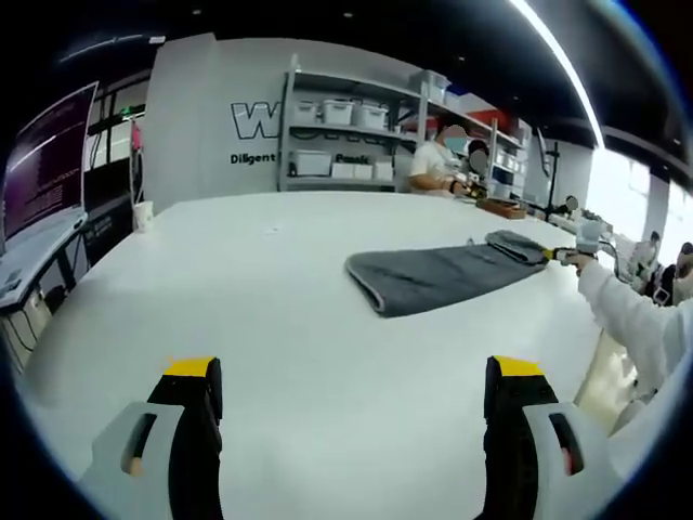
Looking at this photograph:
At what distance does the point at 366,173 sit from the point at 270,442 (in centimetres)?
271.8

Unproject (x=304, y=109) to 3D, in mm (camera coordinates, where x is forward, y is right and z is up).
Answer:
(1910, -466, 1495)

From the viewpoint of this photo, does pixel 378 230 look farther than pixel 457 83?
No

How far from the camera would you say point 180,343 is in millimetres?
185

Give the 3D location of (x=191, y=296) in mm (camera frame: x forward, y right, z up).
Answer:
(264, -226, -51)

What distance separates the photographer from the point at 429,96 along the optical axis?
2.211 meters

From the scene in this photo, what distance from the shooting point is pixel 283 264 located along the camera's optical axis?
374mm

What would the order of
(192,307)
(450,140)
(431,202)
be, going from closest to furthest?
(192,307)
(431,202)
(450,140)

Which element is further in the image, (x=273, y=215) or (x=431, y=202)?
(x=431, y=202)

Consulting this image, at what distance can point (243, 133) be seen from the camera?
2132 mm

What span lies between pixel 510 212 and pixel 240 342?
1376 mm

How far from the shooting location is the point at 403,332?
24.9 cm

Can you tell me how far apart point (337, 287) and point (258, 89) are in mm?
2795

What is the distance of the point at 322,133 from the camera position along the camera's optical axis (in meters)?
2.502

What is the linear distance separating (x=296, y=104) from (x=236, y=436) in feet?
8.021

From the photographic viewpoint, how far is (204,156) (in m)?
2.017

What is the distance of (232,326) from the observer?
0.749 feet
